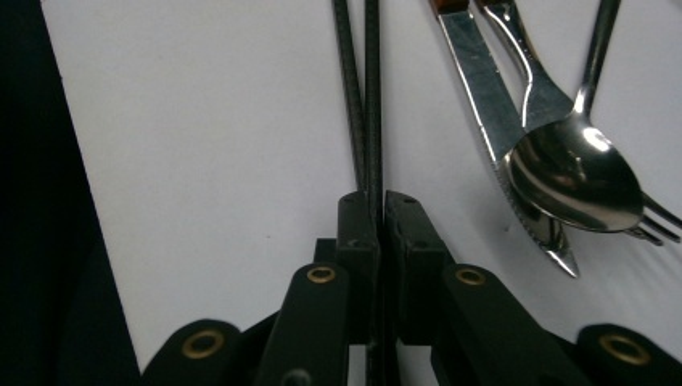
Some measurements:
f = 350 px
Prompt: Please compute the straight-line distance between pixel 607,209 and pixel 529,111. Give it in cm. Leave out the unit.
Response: 4.6

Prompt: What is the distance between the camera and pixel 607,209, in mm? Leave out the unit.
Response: 91

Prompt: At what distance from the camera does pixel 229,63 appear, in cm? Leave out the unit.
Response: 14.3

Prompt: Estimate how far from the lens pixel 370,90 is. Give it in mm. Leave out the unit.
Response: 129

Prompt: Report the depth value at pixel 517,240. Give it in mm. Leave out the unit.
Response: 108

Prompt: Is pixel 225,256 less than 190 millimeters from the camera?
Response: yes

